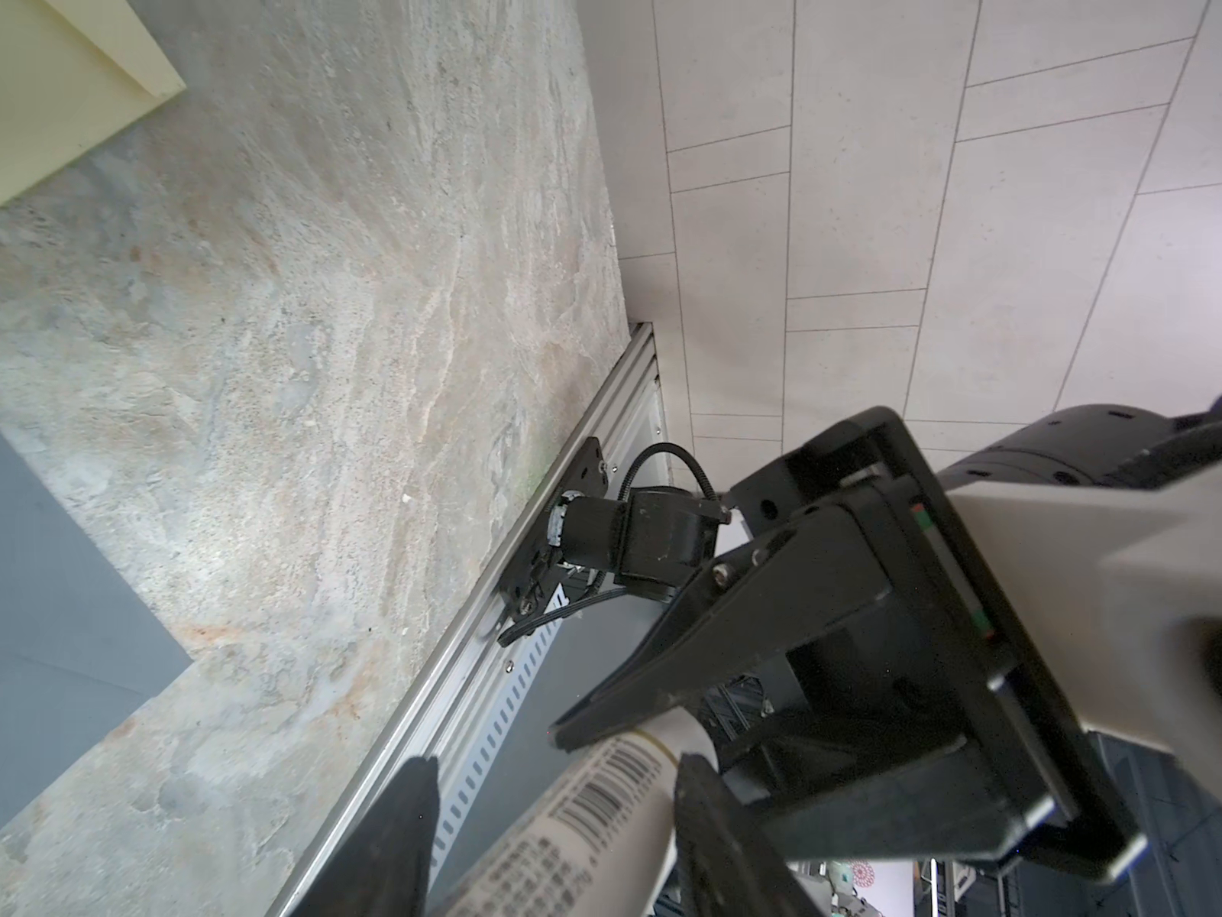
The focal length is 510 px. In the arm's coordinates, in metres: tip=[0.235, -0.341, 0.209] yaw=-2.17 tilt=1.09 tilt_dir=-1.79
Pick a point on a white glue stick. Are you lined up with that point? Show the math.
White glue stick: pixel (585, 854)
Going straight down, the gripper lands at: (547, 785)
Error right in the image ~ -0.010 m (measured parallel to the ground, though from here the point appears right of the landing spot)
Error up in the image ~ -0.001 m
Image right, in the arm's axes = (cos(yaw), sin(yaw)) = (cos(-2.17), sin(-2.17)) = (-0.564, -0.826)
Image up, in the arm's axes = (-sin(yaw), cos(yaw)) = (0.826, -0.564)
Move = error right * image right + error up * image up = -0.010 * (-0.564, -0.826) + (-0.001) * (0.826, -0.564) = (0.005, 0.009) m
Target = tip + move = (0.235, -0.341) + (0.005, 0.009) = (0.240, -0.332) m
Length of the move = sqrt(0.005**2 + 0.009**2) = 0.010 m
Lined up (within 0.02 m)? 0.010 < 0.02, so yes
